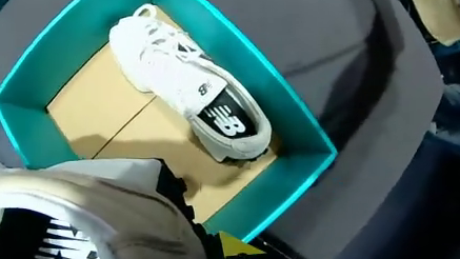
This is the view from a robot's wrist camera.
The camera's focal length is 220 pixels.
Estimate the white sneaker's real width, not how big it looks in the image. Report lengths in centimetres. Tell me briefly. -> About 7 cm.
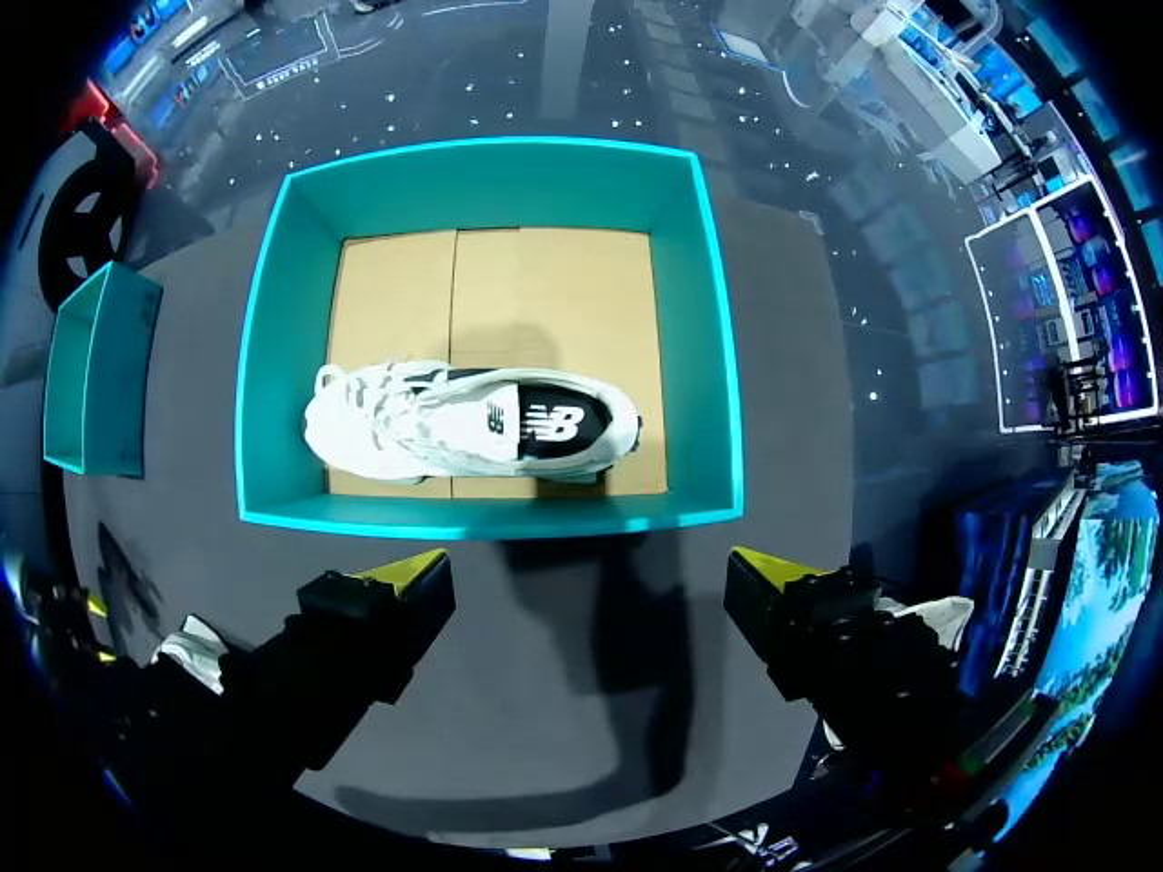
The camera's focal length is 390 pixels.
Estimate the white laced sneaker's real width, not how big it looks in the image. Report lengths in centimetres. Tell me briefly. -> About 8 cm.
